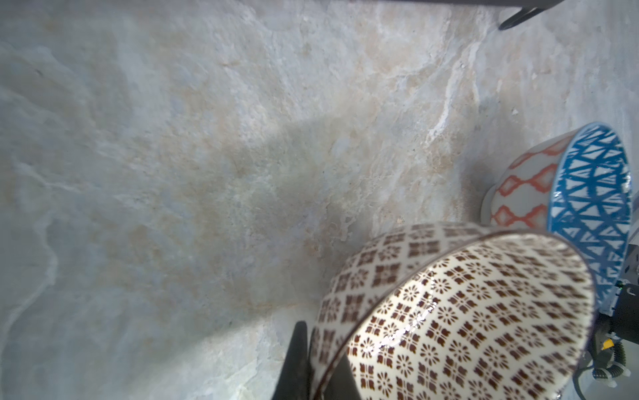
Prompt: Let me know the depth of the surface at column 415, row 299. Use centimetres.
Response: 12.7cm

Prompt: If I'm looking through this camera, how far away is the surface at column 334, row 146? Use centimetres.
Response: 13.4cm

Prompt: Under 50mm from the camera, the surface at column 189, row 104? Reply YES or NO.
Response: NO

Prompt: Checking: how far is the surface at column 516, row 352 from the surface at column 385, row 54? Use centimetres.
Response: 16.9cm

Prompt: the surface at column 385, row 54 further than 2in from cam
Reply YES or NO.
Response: YES

